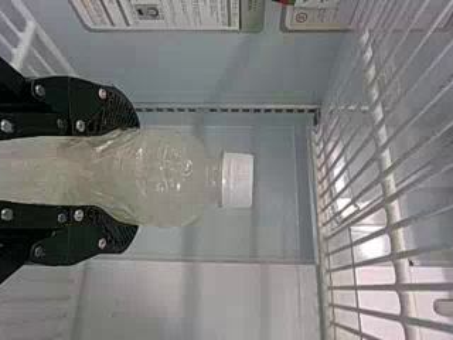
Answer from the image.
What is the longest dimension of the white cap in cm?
2.9 centimeters

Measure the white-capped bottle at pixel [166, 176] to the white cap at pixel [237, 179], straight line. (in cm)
3.7 centimeters

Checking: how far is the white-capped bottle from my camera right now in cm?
15.1 centimeters

